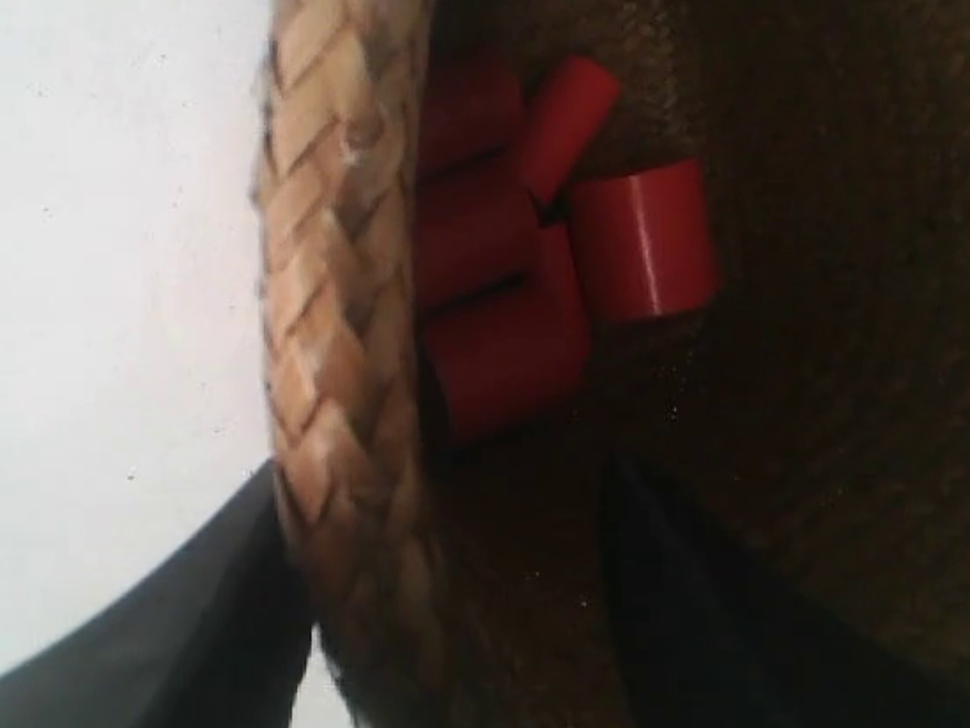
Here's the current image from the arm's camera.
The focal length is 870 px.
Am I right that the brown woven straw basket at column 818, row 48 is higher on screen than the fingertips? Yes.
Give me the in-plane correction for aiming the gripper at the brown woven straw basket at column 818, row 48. Right by 0.120m, up by 0.043m.
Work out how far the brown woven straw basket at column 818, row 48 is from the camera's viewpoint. Approx. 0.288m.
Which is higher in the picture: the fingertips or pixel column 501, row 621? The fingertips.
